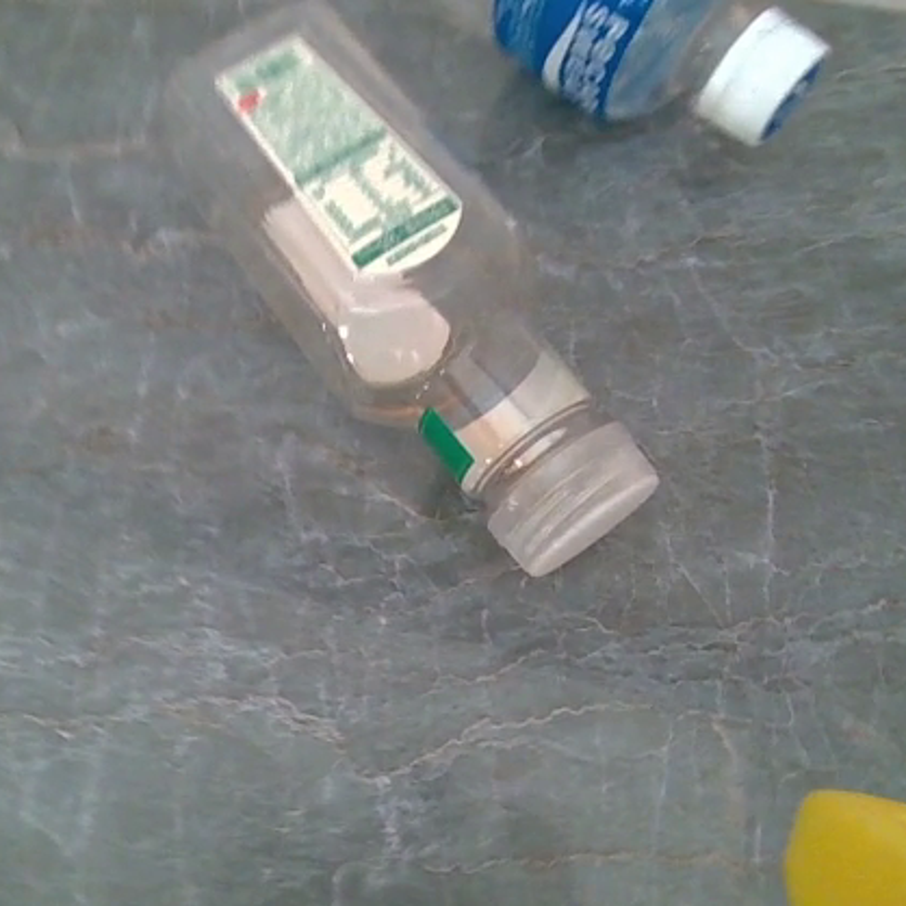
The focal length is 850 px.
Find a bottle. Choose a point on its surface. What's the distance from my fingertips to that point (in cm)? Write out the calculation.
Where the fingertips would meet: pixel (365, 831), depth: about 9.3 cm
Bottle: pixel (620, 59), depth: about 24.0 cm
Ahead = object depth - fingertip depth = 24.0 - 9.3 = 14.7 cm
Right of the fingertips: about 7.4 cm
Down from the fingertips: about -16.5 cm
Total distance = sqrt(ahead^2 + right^2 + down^2) = sqrt(14.7^2 + 7.4^2 + (-16.5)^2) = 23.3 cm
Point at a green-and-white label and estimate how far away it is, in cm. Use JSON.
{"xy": [384, 211], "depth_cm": 20.3}
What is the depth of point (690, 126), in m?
0.279
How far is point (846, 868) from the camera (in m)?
0.084
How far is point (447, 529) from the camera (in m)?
0.238
